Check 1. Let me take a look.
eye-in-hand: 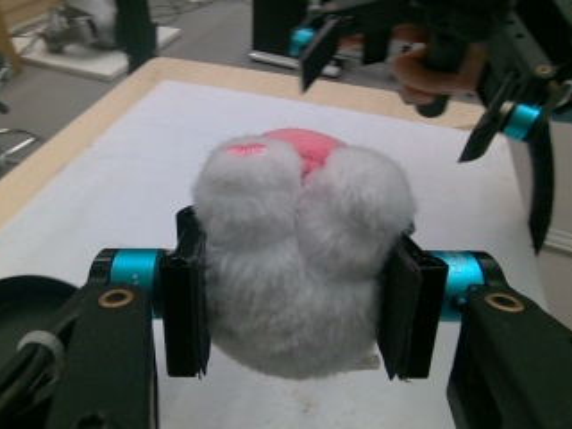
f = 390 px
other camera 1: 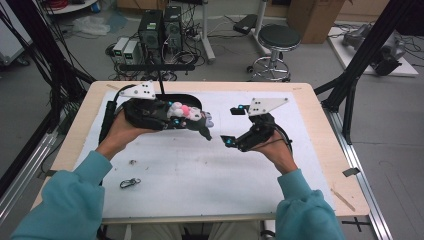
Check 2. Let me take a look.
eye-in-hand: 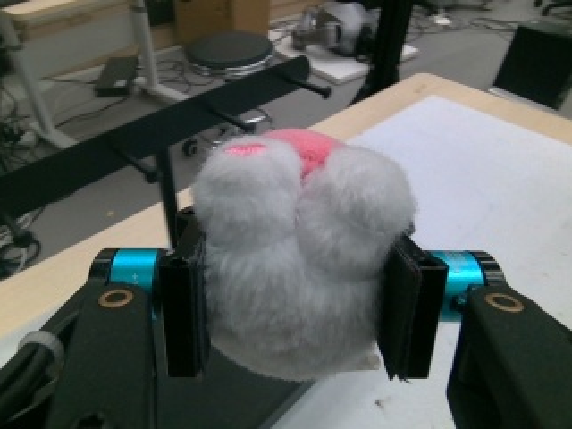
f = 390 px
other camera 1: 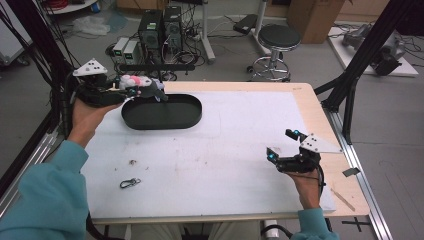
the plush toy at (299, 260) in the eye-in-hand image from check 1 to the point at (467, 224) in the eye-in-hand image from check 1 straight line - 37.7 cm
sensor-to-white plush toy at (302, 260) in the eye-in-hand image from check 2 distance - 8.2 cm
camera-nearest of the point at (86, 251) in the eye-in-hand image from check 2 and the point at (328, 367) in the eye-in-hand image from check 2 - the point at (328, 367) in the eye-in-hand image from check 2
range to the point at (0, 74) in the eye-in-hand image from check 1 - 102.4 cm
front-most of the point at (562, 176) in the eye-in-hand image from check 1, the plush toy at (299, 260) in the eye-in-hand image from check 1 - the plush toy at (299, 260) in the eye-in-hand image from check 1
